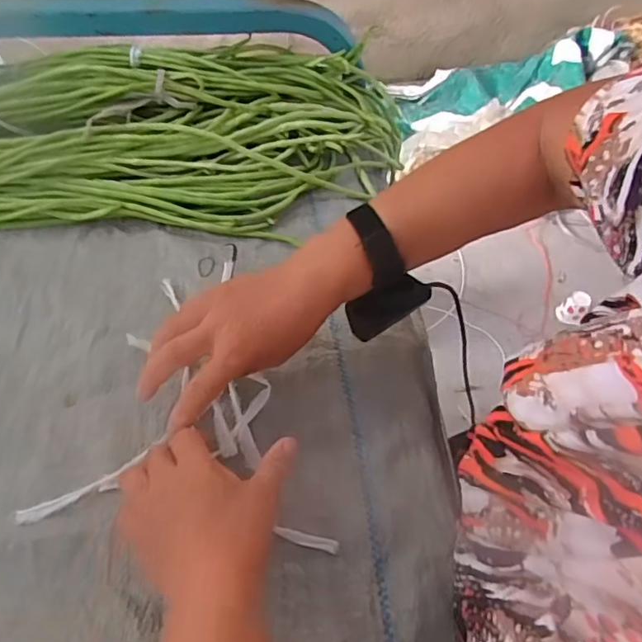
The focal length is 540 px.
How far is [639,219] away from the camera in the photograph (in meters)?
0.321

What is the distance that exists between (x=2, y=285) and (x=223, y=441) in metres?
0.287

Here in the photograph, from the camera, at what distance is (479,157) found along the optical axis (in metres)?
0.394

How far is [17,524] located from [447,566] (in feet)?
1.016

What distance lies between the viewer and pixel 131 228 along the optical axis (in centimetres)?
56.0

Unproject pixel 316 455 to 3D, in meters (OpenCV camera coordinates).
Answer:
(-0.005, 0.103, 0.428)

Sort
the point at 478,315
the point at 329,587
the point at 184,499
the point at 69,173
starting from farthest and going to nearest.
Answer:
1. the point at 478,315
2. the point at 69,173
3. the point at 329,587
4. the point at 184,499

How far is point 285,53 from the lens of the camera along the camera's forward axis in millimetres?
633

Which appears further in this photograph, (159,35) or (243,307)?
(159,35)

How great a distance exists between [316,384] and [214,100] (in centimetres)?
35.5

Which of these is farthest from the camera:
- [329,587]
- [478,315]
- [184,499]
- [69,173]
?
[478,315]

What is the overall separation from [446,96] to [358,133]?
172.5 centimetres

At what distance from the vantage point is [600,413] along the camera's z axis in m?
0.246

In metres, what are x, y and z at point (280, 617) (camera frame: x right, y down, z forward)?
(-0.027, 0.192, 0.364)

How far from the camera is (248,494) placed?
0.340 m

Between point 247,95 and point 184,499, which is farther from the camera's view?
point 247,95

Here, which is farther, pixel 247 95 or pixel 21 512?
pixel 247 95

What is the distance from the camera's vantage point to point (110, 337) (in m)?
0.485

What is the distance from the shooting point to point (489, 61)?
2.309 meters

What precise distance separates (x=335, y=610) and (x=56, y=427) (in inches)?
10.11

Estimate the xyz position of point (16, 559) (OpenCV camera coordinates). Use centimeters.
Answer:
(-21.7, 16.8, 37.9)

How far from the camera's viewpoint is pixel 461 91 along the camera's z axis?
2145mm

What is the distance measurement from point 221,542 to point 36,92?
532 millimetres
